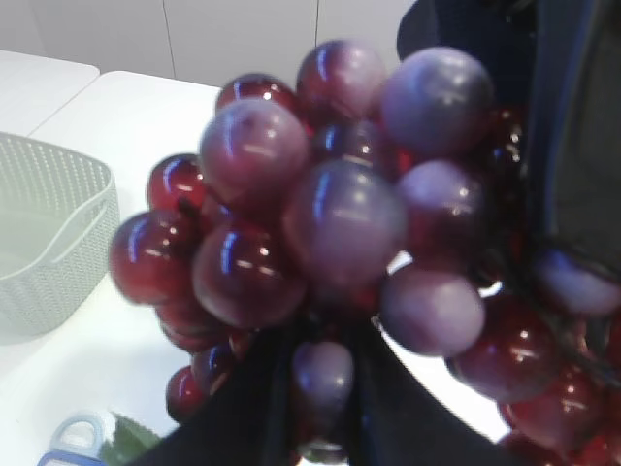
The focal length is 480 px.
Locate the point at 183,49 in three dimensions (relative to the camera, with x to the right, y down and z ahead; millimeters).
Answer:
(-338, -447, 1278)

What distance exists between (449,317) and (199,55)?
4.320 feet

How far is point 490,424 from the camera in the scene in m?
0.374

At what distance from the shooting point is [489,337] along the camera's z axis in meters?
0.094

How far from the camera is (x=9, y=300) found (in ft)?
1.141

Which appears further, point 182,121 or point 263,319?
point 182,121

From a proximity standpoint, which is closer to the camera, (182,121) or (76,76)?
(182,121)

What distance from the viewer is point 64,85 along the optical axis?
0.698 m

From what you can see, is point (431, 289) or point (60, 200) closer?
point (431, 289)

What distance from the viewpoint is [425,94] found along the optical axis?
0.281 feet

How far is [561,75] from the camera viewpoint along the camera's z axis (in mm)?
69

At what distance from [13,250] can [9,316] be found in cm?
12.2

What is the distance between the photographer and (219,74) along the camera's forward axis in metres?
1.307

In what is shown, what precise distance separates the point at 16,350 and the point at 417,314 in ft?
1.352

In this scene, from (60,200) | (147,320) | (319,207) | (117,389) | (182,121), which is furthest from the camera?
(182,121)

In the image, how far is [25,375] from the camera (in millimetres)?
379

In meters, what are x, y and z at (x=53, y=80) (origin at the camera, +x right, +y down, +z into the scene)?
(-0.378, -0.201, 0.707)

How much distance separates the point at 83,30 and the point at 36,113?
80.1cm

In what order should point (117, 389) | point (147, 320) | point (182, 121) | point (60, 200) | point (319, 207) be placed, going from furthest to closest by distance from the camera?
point (182, 121) → point (60, 200) → point (147, 320) → point (117, 389) → point (319, 207)

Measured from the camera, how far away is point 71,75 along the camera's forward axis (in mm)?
722

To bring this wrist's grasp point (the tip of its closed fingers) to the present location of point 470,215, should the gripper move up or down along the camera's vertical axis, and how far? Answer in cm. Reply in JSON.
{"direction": "up", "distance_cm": 3.2}

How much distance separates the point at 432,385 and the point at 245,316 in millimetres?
348

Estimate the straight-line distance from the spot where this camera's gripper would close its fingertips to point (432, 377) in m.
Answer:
0.314

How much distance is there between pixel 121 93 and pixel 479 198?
70.3 cm

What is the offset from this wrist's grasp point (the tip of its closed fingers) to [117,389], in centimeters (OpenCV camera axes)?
(-15.3, 10.3, 25.4)

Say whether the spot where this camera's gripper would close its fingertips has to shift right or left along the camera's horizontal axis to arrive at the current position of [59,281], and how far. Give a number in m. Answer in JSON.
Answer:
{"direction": "left", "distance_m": 0.198}

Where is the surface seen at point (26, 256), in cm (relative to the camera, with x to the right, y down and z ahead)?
(-27.2, 3.8, 46.1)
